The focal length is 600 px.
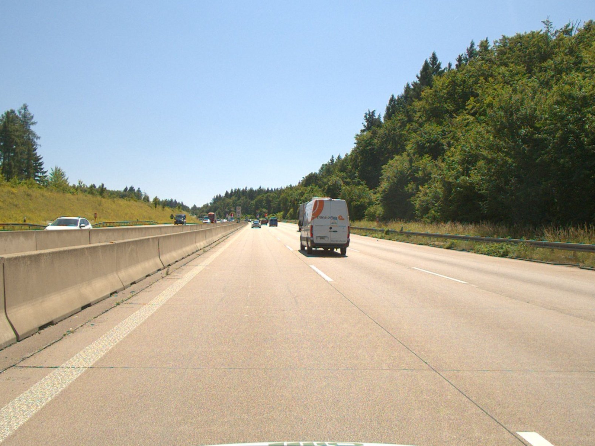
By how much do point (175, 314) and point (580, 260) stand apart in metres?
20.5

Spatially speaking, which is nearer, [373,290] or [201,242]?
[373,290]

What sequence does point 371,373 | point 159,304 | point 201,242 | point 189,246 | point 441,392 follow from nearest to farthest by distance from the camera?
point 441,392, point 371,373, point 159,304, point 189,246, point 201,242

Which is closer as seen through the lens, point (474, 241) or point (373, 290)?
point (373, 290)

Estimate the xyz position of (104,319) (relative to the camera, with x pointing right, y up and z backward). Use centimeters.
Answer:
(-312, -150, -966)

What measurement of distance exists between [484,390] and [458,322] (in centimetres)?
418

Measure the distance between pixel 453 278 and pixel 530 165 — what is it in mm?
22099

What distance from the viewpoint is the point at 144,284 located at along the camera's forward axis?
49.5 ft

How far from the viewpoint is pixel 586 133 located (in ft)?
105

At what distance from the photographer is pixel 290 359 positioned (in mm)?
7057

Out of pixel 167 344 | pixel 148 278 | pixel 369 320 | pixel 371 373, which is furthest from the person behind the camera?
pixel 148 278

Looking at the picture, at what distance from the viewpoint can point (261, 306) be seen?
11.6 m

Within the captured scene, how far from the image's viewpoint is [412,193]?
240 ft

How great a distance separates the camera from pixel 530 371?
21.9ft

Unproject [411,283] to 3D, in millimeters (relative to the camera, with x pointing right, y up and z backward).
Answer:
(3082, -1578, -16396)

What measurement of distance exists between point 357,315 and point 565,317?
3.70 meters

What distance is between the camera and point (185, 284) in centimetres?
1540

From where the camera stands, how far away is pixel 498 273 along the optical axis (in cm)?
2019

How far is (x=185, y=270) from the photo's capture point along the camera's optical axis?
1983cm

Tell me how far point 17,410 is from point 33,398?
0.35 m

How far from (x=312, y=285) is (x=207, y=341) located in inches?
303

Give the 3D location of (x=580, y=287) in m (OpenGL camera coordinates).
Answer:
(7.47, -1.63, -16.07)

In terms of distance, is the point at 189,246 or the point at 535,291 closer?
the point at 535,291
